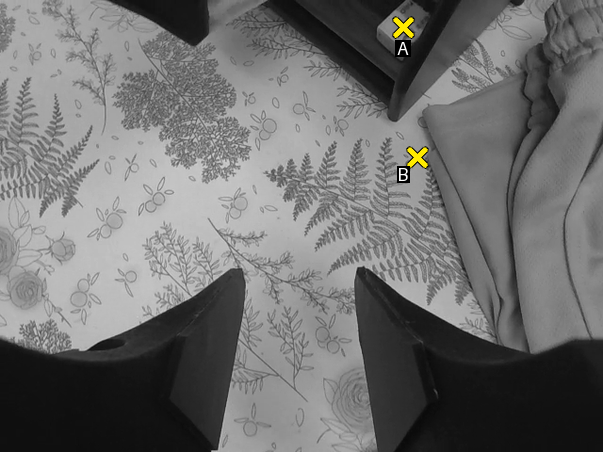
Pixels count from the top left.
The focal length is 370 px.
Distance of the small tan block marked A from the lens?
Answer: Estimated at 203 millimeters.
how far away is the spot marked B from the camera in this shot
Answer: It's about 252 millimeters away.
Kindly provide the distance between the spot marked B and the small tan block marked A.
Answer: Close to 83 millimeters.
